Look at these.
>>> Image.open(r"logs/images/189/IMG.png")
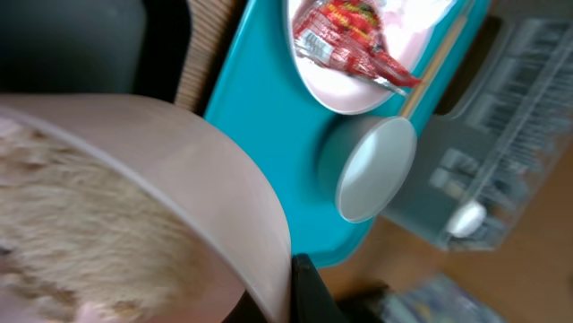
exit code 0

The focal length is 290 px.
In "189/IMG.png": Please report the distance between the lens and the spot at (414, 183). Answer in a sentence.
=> From where the picture was taken, the spot at (414, 183) is about 42.7 cm away.
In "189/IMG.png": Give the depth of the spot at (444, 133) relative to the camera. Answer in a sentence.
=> The distance between the lens and the spot at (444, 133) is 41.5 cm.
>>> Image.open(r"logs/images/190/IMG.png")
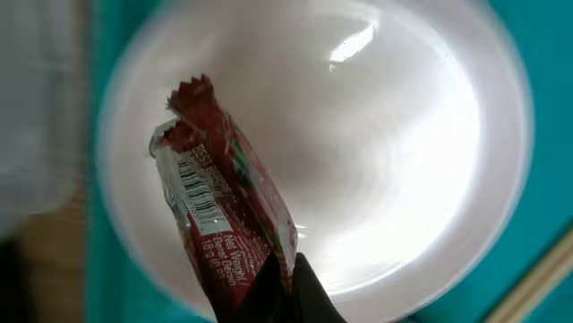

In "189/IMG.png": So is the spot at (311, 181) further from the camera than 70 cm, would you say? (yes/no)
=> No.
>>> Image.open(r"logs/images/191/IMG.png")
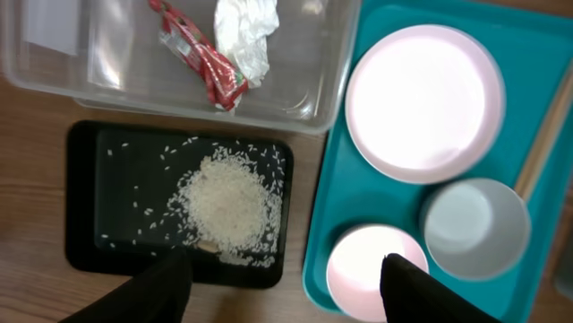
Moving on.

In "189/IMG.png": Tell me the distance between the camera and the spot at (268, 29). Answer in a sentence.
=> The depth at the spot at (268, 29) is 21.1 cm.
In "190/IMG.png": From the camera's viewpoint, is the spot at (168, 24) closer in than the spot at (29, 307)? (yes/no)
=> Yes.
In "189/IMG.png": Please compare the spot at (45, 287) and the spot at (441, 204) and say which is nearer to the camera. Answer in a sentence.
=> For the spot at (45, 287) versus the spot at (441, 204), closer to the camera is the spot at (45, 287).
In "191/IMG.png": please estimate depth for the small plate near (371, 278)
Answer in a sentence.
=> The small plate near (371, 278) appears at a camera distance of 38.7 cm.
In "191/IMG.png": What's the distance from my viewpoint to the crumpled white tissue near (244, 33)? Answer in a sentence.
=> From where the picture was taken, the crumpled white tissue near (244, 33) is about 32.6 cm away.
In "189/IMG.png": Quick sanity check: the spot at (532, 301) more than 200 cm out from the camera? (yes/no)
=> No.
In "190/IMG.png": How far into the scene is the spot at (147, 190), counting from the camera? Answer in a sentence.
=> The camera is separated from the spot at (147, 190) by 15.6 cm.
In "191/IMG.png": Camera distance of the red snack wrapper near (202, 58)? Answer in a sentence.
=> From where the picture was taken, the red snack wrapper near (202, 58) is about 30.9 cm away.
